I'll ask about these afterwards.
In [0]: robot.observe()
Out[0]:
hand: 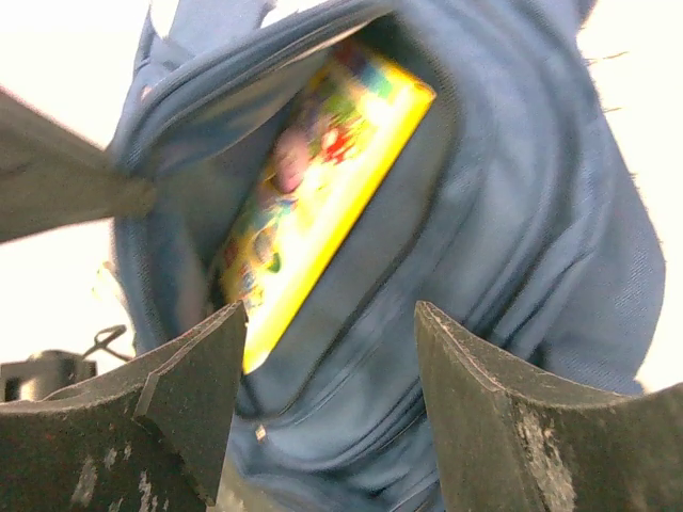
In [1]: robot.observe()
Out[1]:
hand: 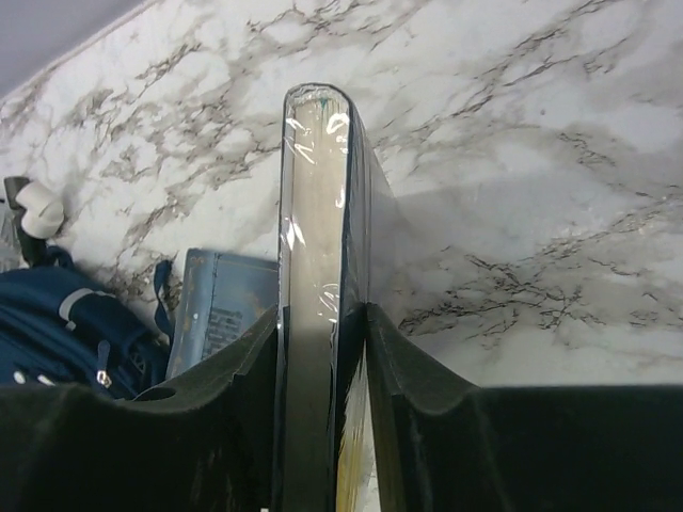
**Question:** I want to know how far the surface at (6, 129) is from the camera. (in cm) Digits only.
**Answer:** 59.9

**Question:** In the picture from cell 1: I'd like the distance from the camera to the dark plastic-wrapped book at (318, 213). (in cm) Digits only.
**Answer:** 10.8

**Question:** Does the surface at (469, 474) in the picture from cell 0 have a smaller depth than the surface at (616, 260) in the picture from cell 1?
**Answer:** Yes

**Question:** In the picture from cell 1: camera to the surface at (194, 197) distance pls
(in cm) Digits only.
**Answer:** 43.2

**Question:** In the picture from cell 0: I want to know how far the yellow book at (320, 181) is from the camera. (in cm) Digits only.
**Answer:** 20.6

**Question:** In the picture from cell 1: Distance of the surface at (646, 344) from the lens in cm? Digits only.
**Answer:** 26.0

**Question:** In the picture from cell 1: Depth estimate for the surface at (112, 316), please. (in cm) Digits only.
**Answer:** 41.6

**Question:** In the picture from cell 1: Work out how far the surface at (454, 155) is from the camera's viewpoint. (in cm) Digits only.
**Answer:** 31.5

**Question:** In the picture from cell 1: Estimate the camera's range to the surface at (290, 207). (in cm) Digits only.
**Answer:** 10.9

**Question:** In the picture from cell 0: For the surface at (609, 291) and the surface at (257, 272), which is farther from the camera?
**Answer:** surface at (257, 272)

